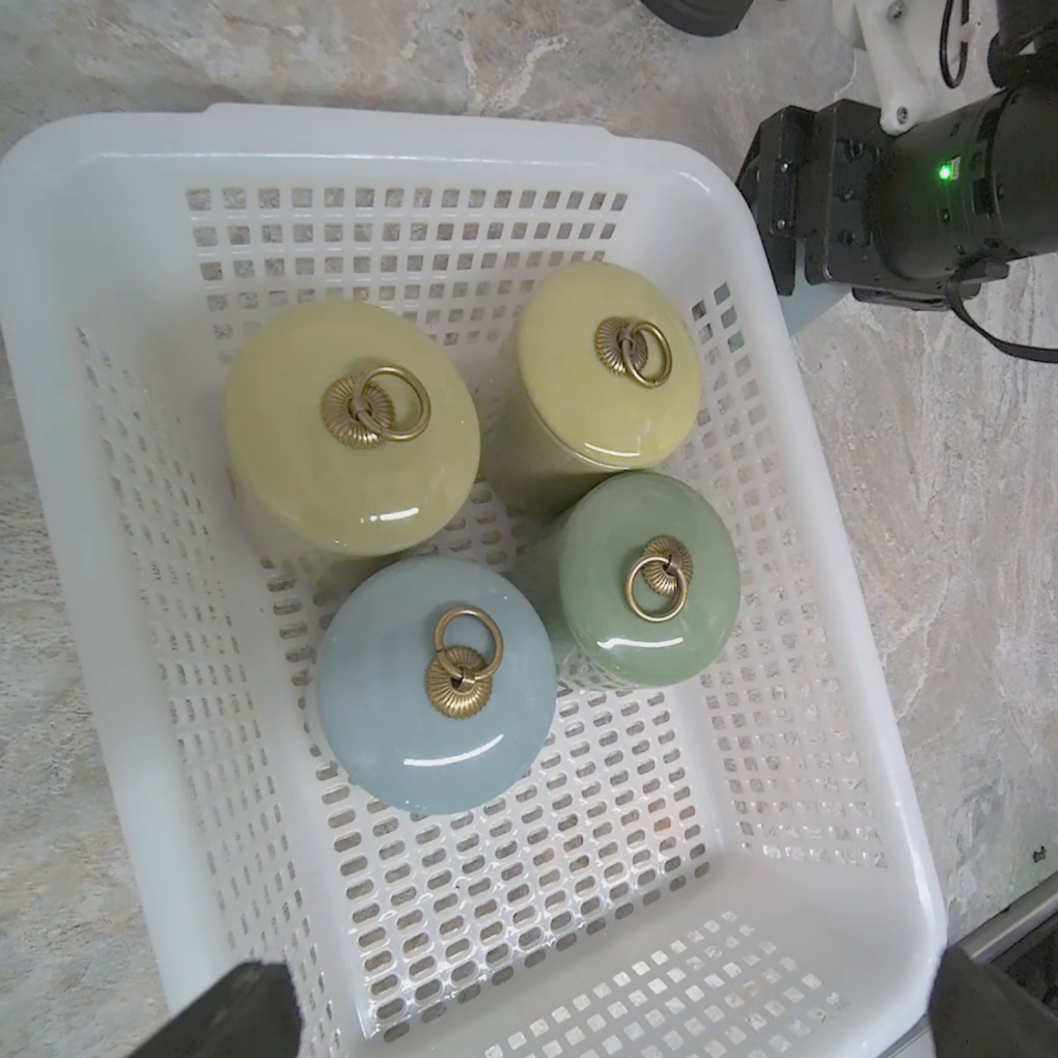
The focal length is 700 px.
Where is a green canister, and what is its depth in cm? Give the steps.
Position in the image: (628, 577)
Opposite edges: (588, 493), (682, 681)
Size in the image = √((682 - 588)² + (681 - 493)²) = 210 px
Real size ≈ 7.7 cm
Depth = focal length × real size / size in the image = 700 × 7.7 / 210 = 25.7 cm
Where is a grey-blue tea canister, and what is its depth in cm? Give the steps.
Position in the image: (434, 672)
Opposite edges: (328, 631), (545, 739)
Size in the image = √((545 - 328)² + (739 - 631)²) = 242 px
Real size ≈ 7.8 cm
Depth = focal length × real size / size in the image = 700 × 7.8 / 242 = 22.6 cm
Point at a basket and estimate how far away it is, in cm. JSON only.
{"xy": [607, 970], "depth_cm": 30.6}
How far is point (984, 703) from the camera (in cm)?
47.0
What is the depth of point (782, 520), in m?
0.303
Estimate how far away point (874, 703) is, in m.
0.297
